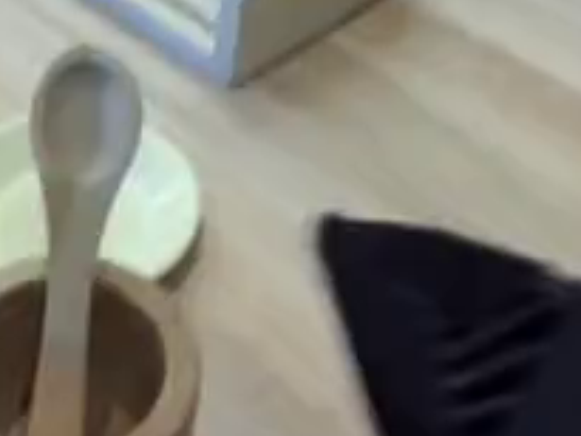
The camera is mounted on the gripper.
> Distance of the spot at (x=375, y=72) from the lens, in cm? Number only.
39.2
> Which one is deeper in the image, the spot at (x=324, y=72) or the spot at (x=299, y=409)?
spot at (x=324, y=72)
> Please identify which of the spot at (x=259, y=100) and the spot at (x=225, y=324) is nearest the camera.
spot at (x=225, y=324)
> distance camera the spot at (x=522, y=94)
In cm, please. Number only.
39.5
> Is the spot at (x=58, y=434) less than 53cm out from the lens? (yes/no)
Yes
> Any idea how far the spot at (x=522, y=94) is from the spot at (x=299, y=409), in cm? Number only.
16.4
